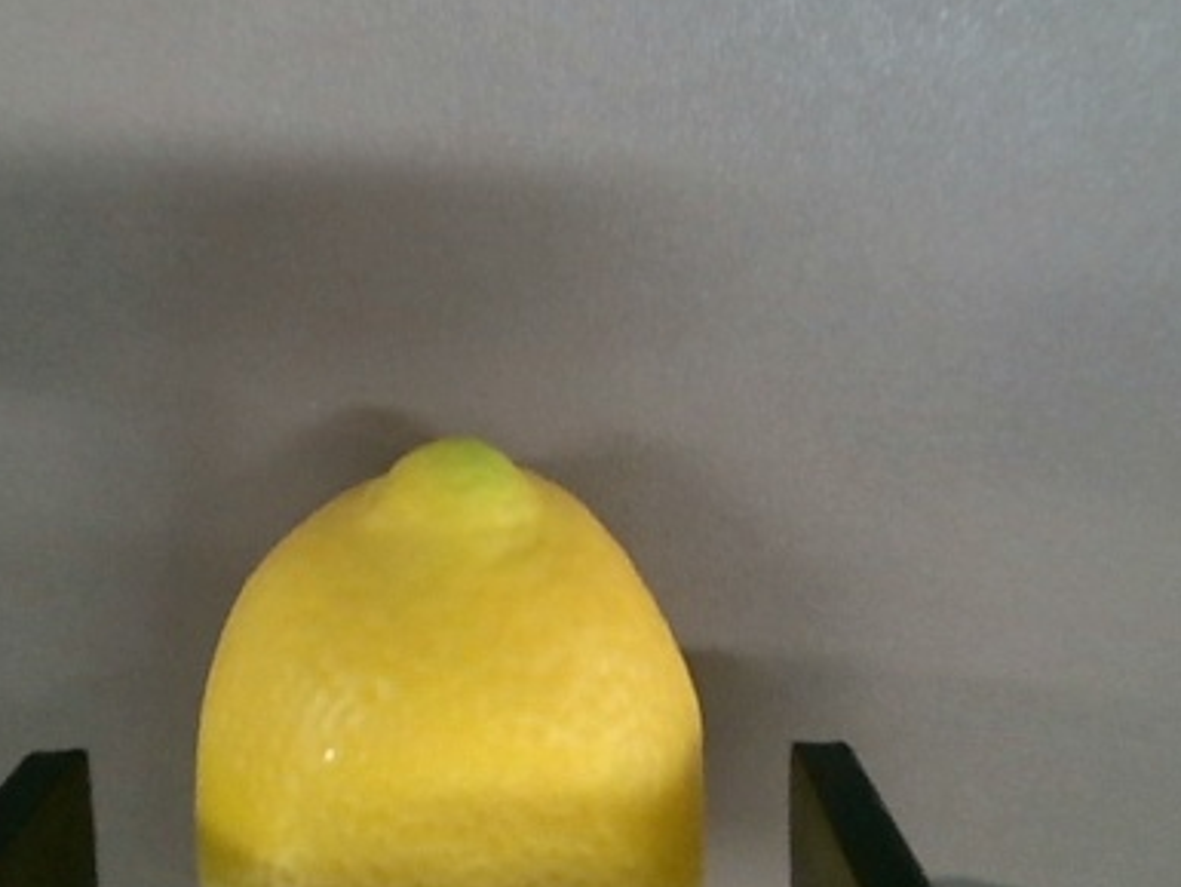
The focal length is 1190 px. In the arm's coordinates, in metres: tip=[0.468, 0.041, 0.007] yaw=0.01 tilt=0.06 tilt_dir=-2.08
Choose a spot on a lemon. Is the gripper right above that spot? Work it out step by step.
Lemon: at (455, 774)
Going straight down, the gripper lands at: (441, 768)
Gap right in the picture ≈ 0.004 m
Gap up in the picture ≈ 0.020 m
Picture right, in the arm's axes = (cos(yaw), sin(yaw)) = (cos(0.01), sin(0.01)) = (1.000, 0.010)
Picture up, in the arm's axes = (-sin(yaw), cos(yaw)) = (-0.010, 1.000)
Move = gap right · picture right + gap up · picture up = 0.004 · (1.000, 0.010) + 0.020 · (-0.010, 1.000) = (0.004, 0.020) m
New position = tip + move = (0.468, 0.041) + (0.004, 0.020) = (0.472, 0.061) m
Length of the move = √(0.004² + 0.020²) = 0.02040 m
Lined up (within 0.02 m)? 0.02040 ≥ 0.02, so no
